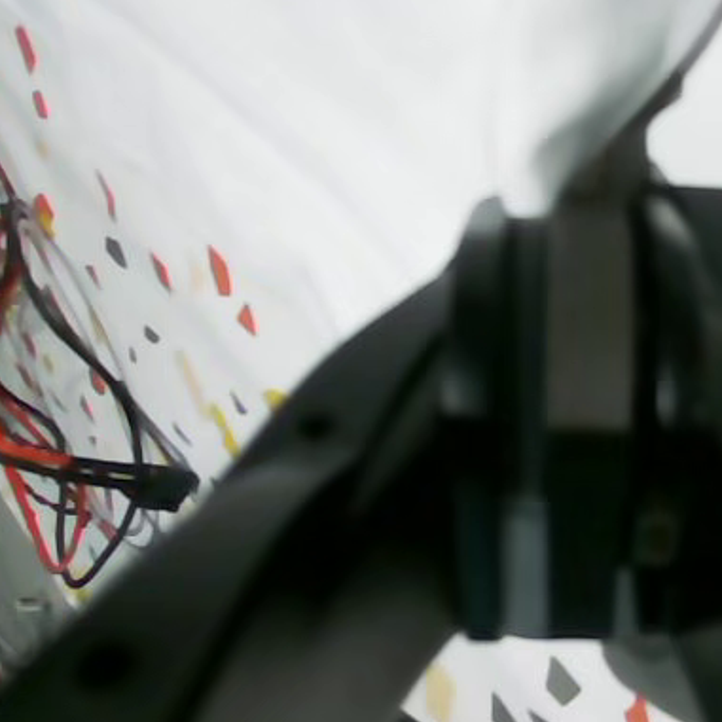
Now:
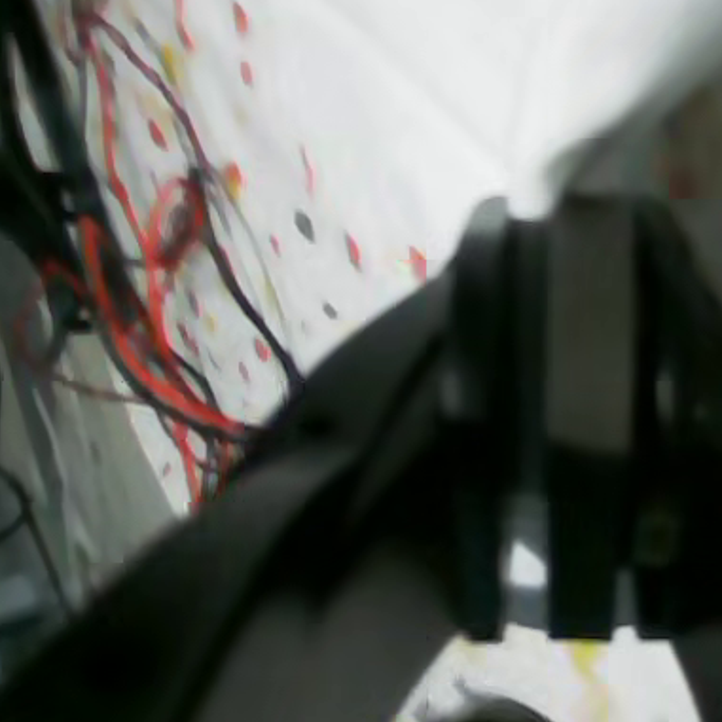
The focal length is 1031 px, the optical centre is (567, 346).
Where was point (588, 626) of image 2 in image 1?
on the gripper
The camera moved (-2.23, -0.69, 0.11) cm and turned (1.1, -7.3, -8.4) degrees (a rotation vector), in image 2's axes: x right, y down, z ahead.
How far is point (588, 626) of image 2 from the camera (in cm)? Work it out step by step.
Same point in image 1: it moves with the camera, so can't triangulate
Depth ≈ 10.1 cm
